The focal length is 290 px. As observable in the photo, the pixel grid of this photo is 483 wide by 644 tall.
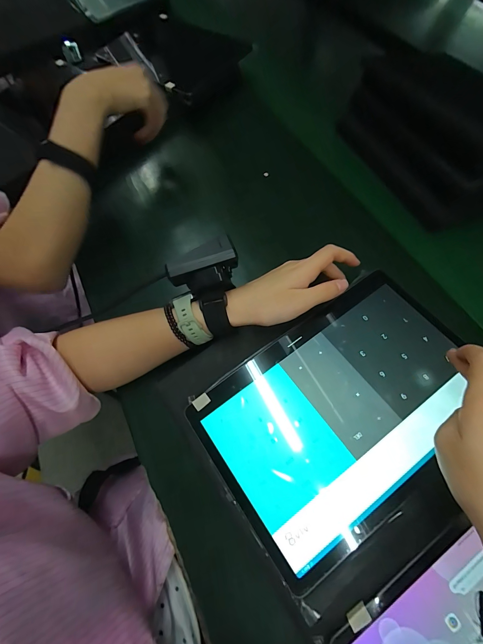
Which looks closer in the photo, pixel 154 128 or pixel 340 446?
pixel 340 446

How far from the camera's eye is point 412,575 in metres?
0.210

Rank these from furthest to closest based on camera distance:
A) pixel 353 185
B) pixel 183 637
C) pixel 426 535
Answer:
pixel 353 185, pixel 183 637, pixel 426 535

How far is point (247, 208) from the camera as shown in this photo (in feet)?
1.634

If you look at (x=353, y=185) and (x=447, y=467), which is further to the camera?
(x=353, y=185)

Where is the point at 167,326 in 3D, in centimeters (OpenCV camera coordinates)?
(-7.4, 0.4, 28.2)

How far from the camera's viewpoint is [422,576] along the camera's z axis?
20.9 cm

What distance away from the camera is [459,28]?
2.802 feet

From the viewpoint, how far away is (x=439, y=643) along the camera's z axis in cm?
19.5

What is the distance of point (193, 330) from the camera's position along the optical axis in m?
0.279

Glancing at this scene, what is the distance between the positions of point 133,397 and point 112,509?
183 mm

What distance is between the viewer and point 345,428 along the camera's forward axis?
25.2cm

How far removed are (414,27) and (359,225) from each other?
120.7cm

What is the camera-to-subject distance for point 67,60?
524 millimetres

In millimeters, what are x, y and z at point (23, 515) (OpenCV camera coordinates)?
(-167, 148, 218)

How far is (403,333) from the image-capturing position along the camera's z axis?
282 mm

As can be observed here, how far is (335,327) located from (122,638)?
300 mm

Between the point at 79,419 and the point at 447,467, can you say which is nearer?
the point at 447,467

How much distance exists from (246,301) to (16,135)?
0.477 m

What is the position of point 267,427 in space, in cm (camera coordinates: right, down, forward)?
(2.3, 9.5, 25.8)

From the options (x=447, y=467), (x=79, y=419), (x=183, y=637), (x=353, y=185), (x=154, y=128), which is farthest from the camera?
(x=353, y=185)

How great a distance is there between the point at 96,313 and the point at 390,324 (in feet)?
1.000

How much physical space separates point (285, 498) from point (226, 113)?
0.634m
